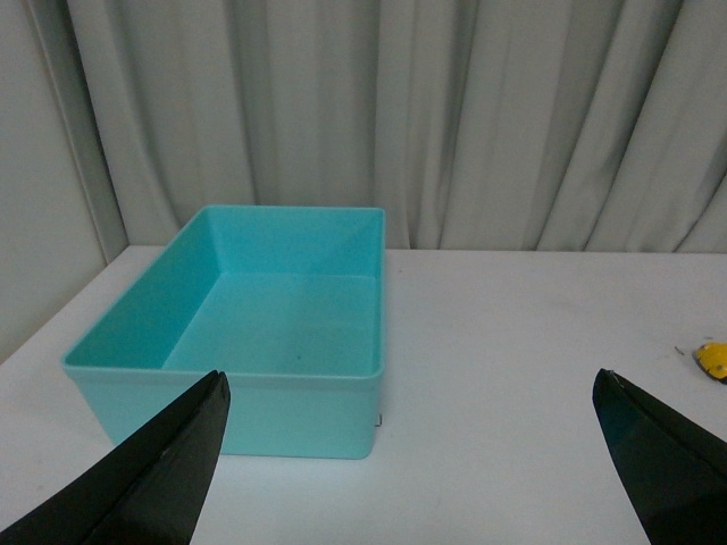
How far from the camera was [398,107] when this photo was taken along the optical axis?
53.3 cm

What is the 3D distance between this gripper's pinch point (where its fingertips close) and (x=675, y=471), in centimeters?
5.2

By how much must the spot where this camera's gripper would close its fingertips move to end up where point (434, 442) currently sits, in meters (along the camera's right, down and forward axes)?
(0.054, 0.123, 0.298)

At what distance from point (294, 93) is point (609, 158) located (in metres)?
0.41

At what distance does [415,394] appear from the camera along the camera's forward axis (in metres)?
0.45

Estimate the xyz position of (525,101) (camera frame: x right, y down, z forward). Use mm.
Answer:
(191, -209, 530)

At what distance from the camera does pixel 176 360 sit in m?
0.48

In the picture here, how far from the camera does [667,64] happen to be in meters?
0.51

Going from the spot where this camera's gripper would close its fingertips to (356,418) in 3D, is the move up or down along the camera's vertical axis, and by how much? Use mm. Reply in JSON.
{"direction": "down", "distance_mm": 80}

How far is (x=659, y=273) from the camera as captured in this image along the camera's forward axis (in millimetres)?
675

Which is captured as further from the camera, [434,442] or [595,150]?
[595,150]

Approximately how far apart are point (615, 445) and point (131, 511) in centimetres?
9.0

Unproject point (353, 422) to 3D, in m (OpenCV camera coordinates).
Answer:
(-0.007, 0.105, 0.331)

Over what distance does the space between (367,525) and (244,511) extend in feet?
0.30

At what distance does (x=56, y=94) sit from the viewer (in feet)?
1.72

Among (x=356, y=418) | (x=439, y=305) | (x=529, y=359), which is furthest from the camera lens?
(x=439, y=305)

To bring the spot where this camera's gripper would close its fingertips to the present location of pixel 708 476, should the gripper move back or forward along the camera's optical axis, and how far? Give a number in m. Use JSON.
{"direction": "back", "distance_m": 0.030}

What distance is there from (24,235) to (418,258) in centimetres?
50.1

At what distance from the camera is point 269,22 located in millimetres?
494

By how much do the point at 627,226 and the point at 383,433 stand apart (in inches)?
17.91

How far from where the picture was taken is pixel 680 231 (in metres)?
0.61

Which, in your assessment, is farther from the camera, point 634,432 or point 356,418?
point 356,418

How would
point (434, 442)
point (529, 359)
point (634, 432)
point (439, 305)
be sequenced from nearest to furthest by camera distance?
point (634, 432) < point (434, 442) < point (529, 359) < point (439, 305)

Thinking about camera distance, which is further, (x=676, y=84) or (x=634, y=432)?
(x=676, y=84)

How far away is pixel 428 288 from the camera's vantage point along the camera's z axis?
646 millimetres

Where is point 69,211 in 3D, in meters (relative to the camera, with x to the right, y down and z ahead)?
(-0.380, -0.087, 0.583)

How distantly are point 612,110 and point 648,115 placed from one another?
3.9 cm
